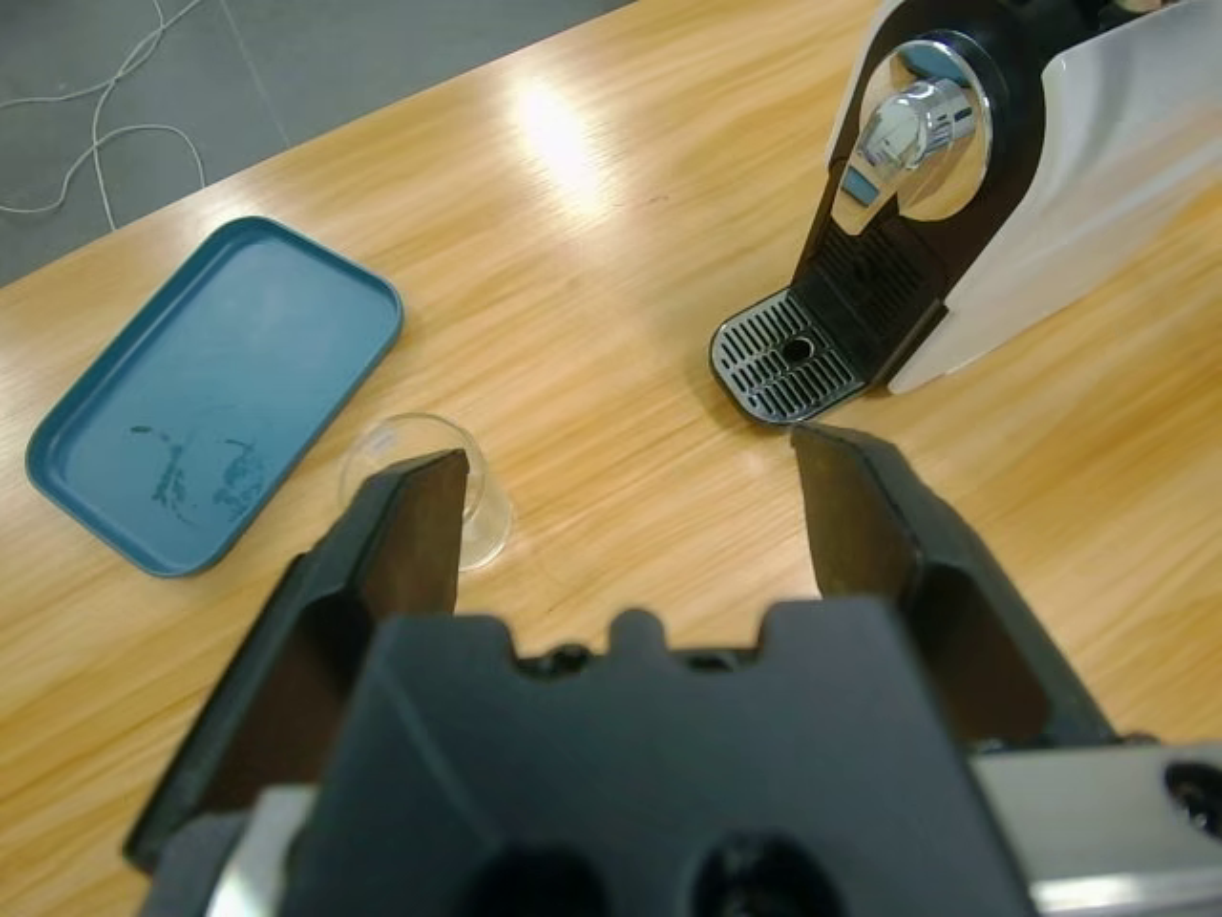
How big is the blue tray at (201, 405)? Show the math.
Physical size ~ 24.2 cm
Edge pixels: (96, 533), (324, 248)
Size in pixels = sqrt((324 - 96)**2 + (533 - 248)**2) = 365 px
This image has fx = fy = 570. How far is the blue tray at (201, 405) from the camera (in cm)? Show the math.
Depth = focal length * physical size / size in pixels = 570 * 24.2 / 365 = 37.8 cm
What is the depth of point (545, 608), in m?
0.338
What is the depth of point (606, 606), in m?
0.337
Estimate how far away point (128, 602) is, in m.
0.346
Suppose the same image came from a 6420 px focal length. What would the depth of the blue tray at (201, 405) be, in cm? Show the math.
Depth = focal length * physical size / size in pixels = 6420 * 24.2 / 365 = 425.7 cm
